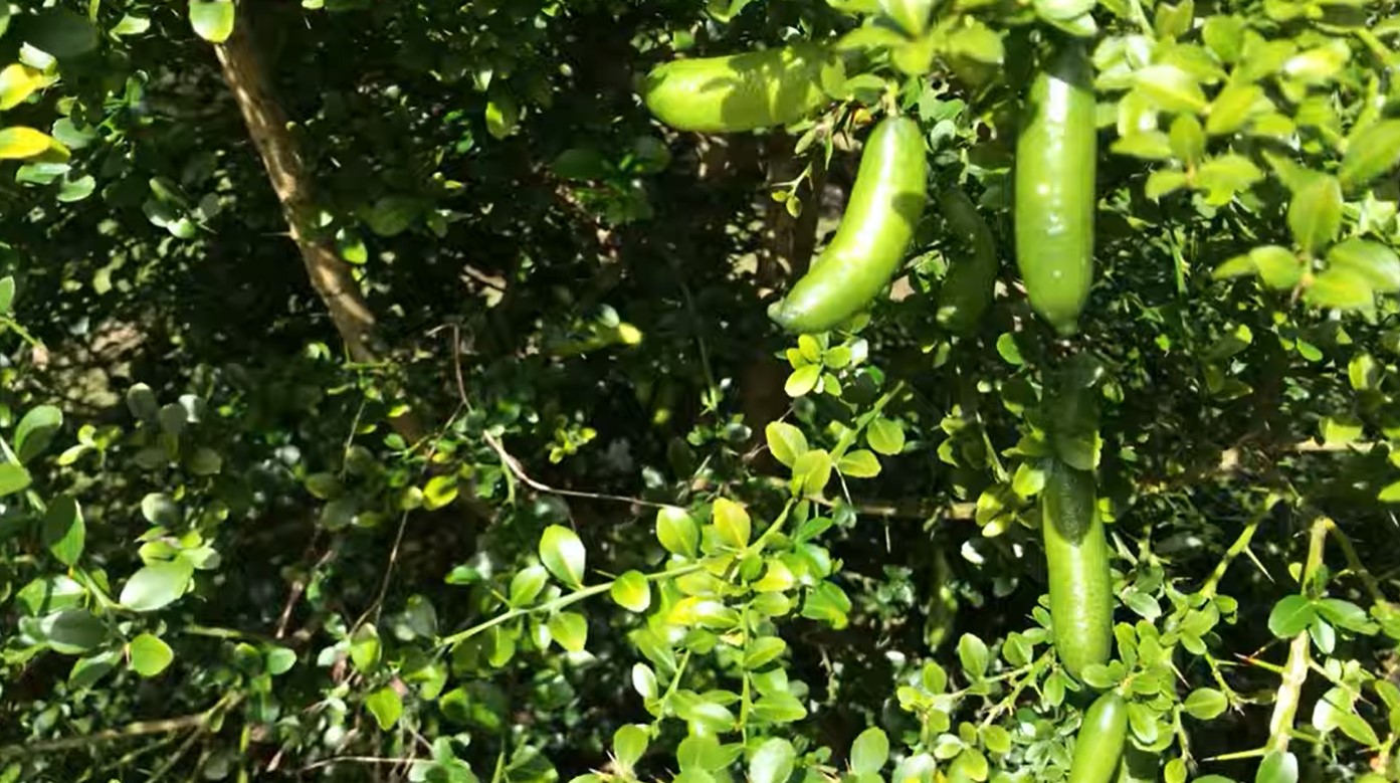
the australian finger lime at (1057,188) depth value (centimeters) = 49.9
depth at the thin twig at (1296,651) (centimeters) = 66.5
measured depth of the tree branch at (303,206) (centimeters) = 73.4
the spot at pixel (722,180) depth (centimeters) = 93.2
